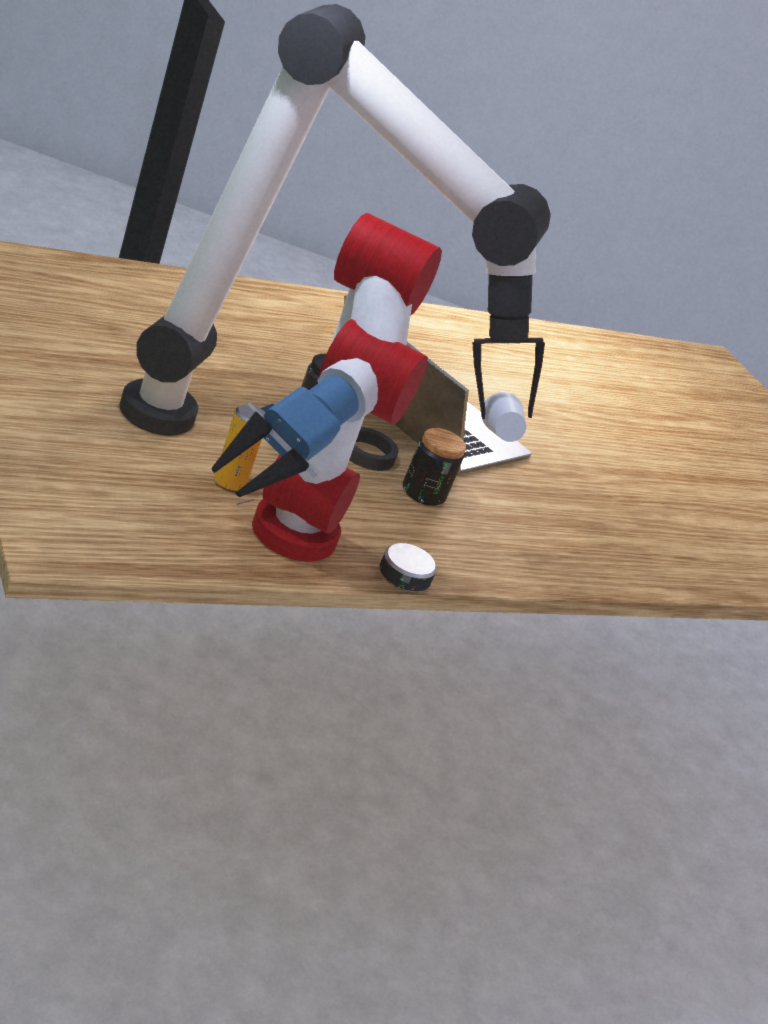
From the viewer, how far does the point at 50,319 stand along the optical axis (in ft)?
8.166

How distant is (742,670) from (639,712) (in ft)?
1.589

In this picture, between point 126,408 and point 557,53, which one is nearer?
point 126,408

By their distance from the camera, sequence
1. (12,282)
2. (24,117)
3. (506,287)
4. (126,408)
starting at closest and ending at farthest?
1. (506,287)
2. (126,408)
3. (12,282)
4. (24,117)

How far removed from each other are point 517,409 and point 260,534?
431 mm

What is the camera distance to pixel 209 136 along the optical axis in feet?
17.081

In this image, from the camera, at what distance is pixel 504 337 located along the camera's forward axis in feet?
6.876

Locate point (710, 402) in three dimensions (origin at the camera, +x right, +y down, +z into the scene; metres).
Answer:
(0.736, -0.247, 3.184)

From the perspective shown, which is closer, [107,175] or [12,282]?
[12,282]

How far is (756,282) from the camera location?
17.265 feet

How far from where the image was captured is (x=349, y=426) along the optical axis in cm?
202.8

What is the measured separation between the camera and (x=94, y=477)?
6.991ft

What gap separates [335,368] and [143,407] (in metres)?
0.560

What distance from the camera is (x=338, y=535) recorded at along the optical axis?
2159 mm

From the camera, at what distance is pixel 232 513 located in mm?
2174

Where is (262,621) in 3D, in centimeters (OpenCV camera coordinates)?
(-29.2, 26.3, 339.5)

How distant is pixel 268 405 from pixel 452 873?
1080 millimetres
